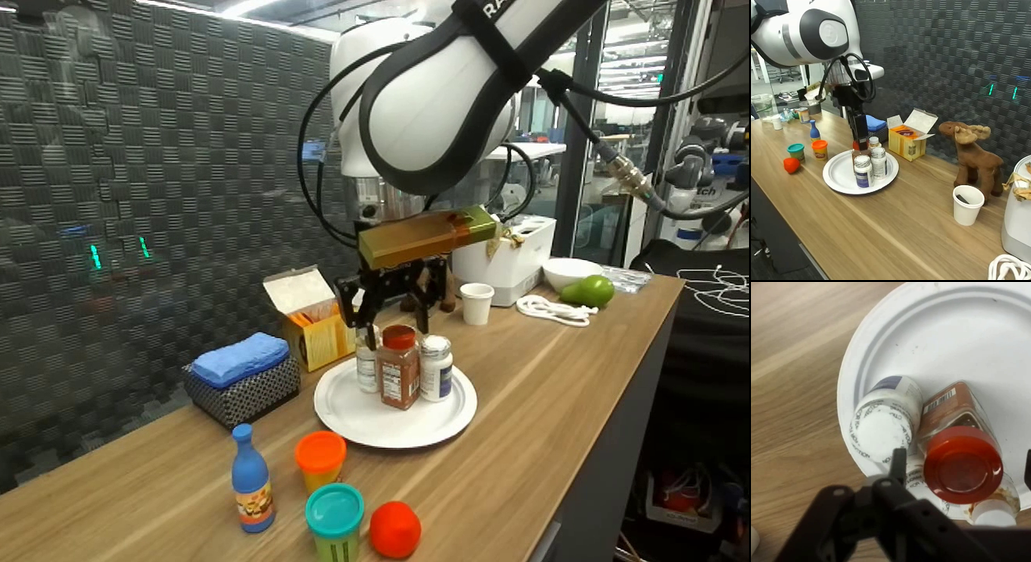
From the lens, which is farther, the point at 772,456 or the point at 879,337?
the point at 772,456

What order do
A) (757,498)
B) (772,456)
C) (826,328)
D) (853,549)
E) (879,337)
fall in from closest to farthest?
(853,549) < (879,337) < (826,328) < (772,456) < (757,498)

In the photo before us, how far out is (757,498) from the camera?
0.331 metres

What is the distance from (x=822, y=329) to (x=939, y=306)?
0.326ft

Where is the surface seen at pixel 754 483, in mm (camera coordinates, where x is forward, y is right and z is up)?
(324, -148, -67)

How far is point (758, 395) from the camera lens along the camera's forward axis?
0.921 ft

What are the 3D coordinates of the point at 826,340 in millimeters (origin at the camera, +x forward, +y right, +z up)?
(249, -54, 69)

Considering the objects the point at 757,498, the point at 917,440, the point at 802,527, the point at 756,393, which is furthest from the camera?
the point at 757,498

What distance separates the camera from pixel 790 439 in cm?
29.4

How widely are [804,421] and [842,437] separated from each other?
0.039 meters

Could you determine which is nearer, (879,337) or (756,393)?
(879,337)

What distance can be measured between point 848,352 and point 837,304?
4.1cm

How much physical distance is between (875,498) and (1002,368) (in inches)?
6.59

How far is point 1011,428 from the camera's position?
0.808 ft

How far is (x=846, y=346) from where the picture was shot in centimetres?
24.8

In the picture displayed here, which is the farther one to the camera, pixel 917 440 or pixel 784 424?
pixel 784 424

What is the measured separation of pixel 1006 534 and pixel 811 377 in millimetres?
219

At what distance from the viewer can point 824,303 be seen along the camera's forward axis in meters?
0.238

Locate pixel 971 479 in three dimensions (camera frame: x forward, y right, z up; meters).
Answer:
(0.152, 0.044, -0.031)

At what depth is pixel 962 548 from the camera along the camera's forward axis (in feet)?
0.243

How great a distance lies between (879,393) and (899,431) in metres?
0.032

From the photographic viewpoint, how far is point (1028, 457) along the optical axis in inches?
6.06

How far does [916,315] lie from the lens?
216 millimetres
